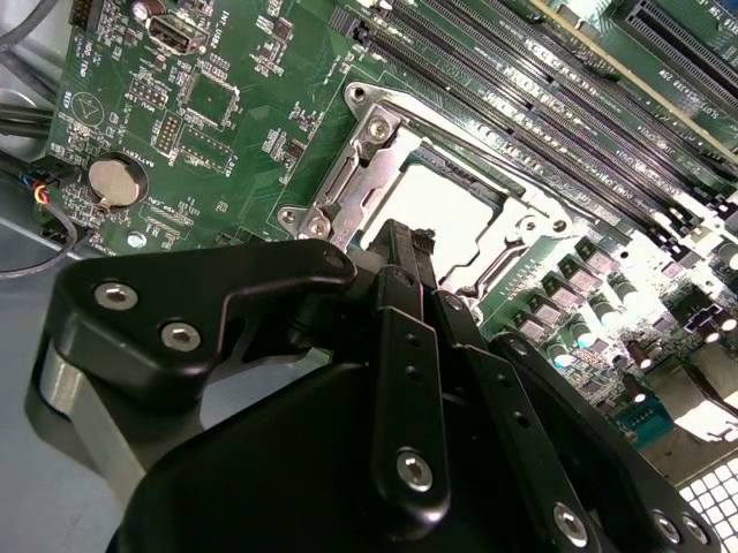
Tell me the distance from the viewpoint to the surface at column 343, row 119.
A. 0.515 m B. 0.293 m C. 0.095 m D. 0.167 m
D
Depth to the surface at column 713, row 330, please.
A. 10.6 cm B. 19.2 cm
B
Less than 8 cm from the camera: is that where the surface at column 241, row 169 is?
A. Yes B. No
B
